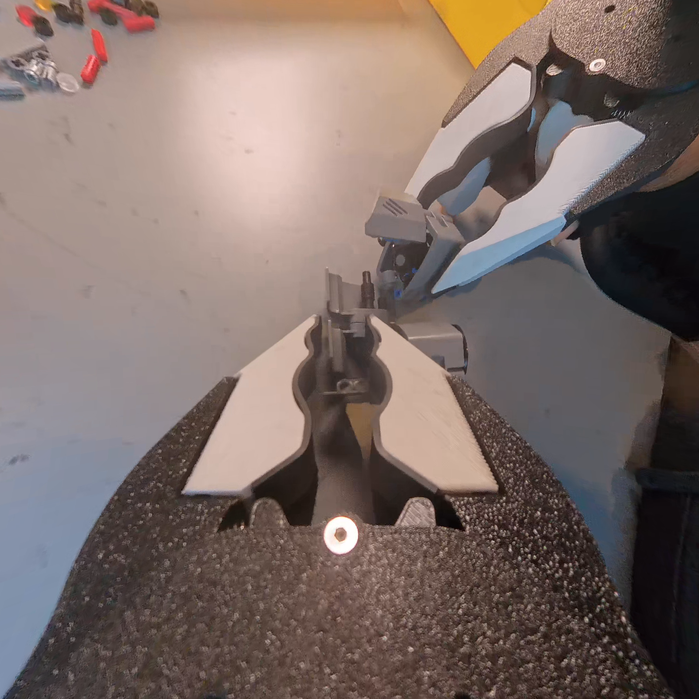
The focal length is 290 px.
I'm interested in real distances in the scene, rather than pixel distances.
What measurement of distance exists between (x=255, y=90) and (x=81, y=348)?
186mm

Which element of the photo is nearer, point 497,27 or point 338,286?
point 338,286

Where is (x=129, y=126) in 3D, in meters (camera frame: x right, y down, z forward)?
(-0.116, -0.118, 0.155)

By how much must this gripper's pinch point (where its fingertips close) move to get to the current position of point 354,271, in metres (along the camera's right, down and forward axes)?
(0.003, -0.033, 0.027)

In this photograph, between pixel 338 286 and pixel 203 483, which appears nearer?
pixel 203 483

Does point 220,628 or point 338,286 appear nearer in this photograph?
point 220,628

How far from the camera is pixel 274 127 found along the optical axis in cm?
18.7

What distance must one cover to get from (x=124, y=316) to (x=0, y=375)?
0.046 m

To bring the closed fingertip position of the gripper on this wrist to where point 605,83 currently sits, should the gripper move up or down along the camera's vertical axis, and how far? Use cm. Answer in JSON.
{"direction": "up", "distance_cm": 10.0}

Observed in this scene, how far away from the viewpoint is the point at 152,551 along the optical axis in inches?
2.09

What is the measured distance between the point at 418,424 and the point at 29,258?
17.3 centimetres

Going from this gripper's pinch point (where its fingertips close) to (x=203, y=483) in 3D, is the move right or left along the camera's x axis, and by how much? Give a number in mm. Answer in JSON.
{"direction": "left", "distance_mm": 32}

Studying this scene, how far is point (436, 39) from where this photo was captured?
0.272 meters

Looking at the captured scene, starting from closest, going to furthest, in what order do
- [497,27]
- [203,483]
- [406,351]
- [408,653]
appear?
[408,653] < [203,483] < [406,351] < [497,27]

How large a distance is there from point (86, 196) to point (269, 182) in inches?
3.51

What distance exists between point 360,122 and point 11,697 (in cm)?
27.9

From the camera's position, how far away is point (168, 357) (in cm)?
13.4

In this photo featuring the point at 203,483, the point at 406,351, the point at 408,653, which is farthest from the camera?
the point at 406,351

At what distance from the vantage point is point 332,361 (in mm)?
140

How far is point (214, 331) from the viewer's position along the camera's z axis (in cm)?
14.4

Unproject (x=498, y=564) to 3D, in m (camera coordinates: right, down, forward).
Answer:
(0.025, 0.036, 0.049)

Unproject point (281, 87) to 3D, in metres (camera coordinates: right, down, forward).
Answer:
(-0.046, -0.175, 0.197)

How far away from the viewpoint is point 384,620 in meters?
0.043

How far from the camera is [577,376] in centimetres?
22.2

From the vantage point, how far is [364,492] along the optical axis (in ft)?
0.487

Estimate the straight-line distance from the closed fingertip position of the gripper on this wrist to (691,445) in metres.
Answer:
0.255

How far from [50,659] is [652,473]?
304mm
